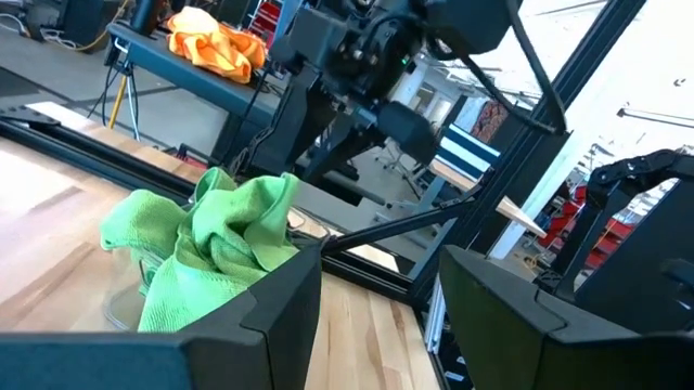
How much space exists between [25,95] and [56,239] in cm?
275.8

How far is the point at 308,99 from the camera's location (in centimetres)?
32.1

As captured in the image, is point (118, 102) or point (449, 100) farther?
point (449, 100)

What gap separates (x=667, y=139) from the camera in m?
3.639

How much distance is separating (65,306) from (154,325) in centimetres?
14.3

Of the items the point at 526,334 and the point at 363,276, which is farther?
the point at 363,276

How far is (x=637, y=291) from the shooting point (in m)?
1.970

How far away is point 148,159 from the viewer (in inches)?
25.42

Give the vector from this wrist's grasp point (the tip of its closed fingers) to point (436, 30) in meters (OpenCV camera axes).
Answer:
(0.053, -0.142, 0.147)

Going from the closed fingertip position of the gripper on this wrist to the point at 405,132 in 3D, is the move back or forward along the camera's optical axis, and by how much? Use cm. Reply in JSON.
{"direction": "forward", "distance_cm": 15.3}

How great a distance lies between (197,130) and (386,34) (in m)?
3.192

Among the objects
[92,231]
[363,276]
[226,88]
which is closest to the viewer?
[92,231]

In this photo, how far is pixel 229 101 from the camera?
2.777 ft

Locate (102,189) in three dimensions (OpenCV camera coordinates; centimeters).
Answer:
(-36.4, -1.4, 51.2)

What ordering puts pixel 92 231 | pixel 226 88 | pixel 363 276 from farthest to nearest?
pixel 226 88
pixel 363 276
pixel 92 231

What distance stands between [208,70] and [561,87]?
0.764 m

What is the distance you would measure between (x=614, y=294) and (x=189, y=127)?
11.020 ft

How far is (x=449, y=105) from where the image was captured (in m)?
4.720

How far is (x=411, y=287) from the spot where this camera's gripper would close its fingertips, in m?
0.602

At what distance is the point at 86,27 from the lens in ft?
11.539

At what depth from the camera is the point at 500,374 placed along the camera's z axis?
0.072 m

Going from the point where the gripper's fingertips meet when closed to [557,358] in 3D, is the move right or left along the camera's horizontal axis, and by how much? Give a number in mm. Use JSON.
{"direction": "right", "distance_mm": 23}

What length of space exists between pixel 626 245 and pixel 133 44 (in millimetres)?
2621

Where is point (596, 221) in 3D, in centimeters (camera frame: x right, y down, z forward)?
(49.9, 4.7, 70.5)

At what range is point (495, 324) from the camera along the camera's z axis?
7.4cm

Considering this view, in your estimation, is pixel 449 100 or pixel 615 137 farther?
pixel 449 100

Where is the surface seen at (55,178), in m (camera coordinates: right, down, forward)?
(-0.409, -0.028, 0.483)
